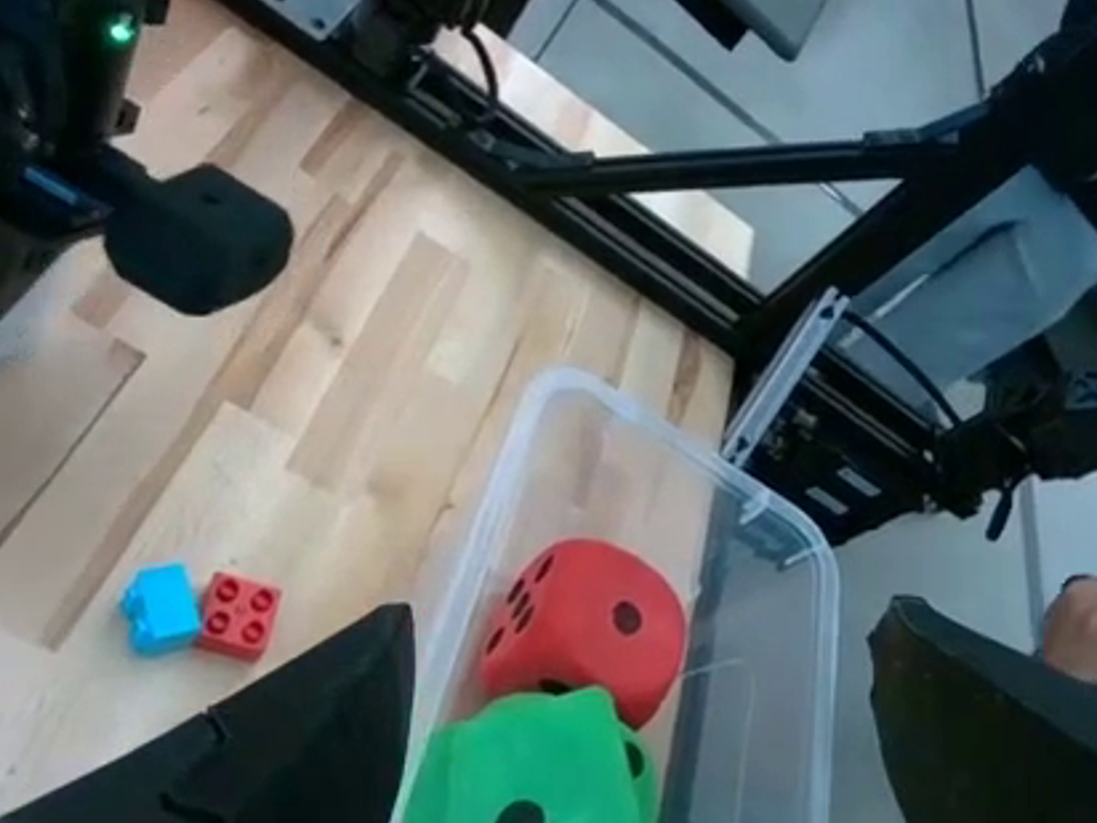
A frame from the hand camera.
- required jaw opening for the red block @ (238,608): 3.2 centimetres.
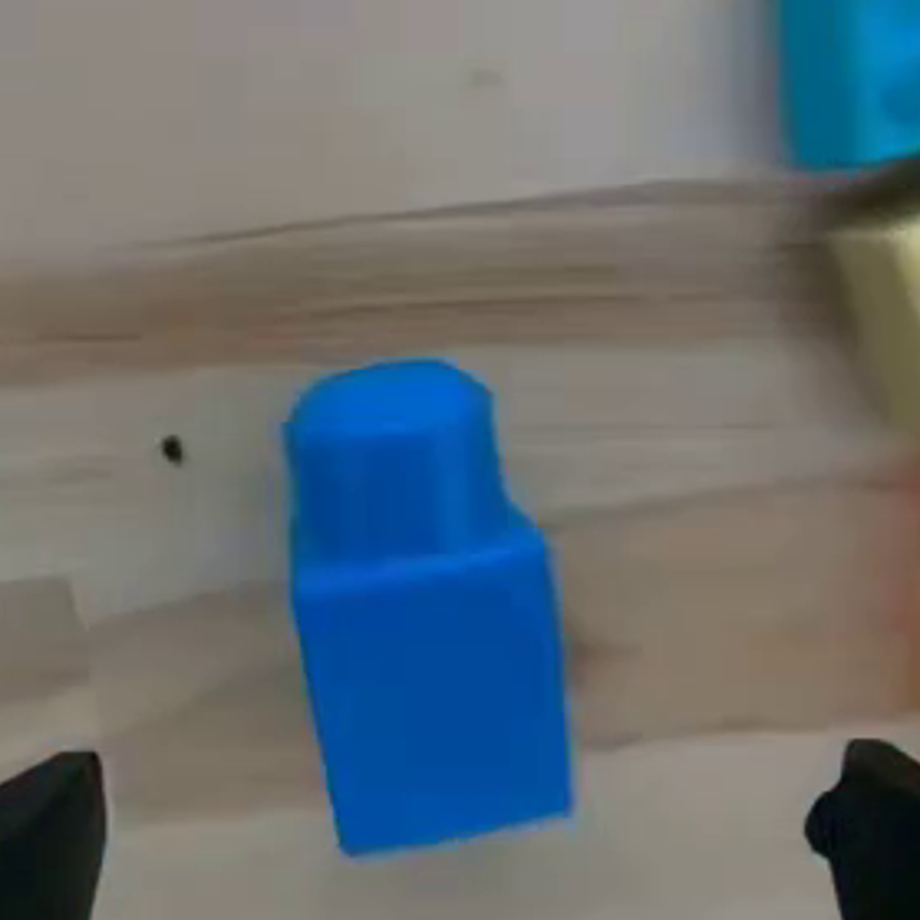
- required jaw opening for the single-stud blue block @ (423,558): 3.0 centimetres.
